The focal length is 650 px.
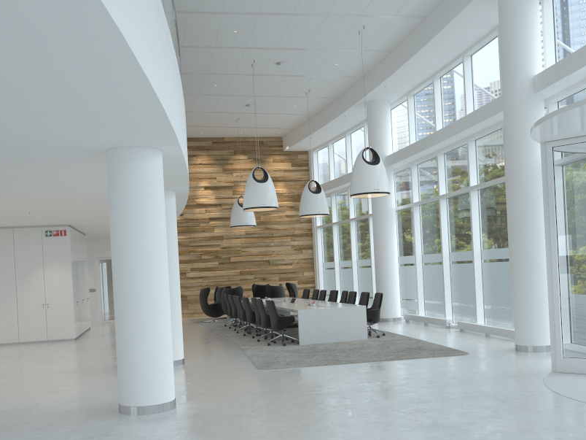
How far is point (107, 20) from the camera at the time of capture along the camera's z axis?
3910 mm

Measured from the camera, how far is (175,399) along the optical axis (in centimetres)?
764

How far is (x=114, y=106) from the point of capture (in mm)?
5812

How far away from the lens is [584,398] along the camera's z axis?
22.8ft

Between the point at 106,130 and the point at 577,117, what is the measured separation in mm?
5149

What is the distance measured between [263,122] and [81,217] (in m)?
8.88

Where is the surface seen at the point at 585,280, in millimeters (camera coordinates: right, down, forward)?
(3852, 798, 8476)

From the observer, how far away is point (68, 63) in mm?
4609

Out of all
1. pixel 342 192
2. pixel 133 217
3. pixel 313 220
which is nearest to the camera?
pixel 133 217

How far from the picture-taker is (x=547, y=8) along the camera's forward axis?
11394mm

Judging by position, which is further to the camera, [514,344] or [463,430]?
[514,344]

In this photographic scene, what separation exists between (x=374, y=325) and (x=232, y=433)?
440 inches

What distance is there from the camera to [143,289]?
742 cm

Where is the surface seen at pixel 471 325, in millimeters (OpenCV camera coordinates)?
(3870, 2269, 13846)

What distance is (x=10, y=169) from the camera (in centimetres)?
865

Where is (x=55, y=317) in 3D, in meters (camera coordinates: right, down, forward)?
(-6.32, 2.57, 16.99)

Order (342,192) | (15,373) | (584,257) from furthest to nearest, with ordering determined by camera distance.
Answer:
(342,192) → (15,373) → (584,257)

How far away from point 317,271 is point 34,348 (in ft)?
38.8

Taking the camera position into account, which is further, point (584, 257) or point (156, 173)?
point (584, 257)

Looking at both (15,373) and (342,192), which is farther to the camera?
(342,192)

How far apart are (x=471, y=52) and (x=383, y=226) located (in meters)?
5.41

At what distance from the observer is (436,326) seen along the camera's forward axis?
15.8 meters

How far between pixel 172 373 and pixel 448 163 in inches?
399
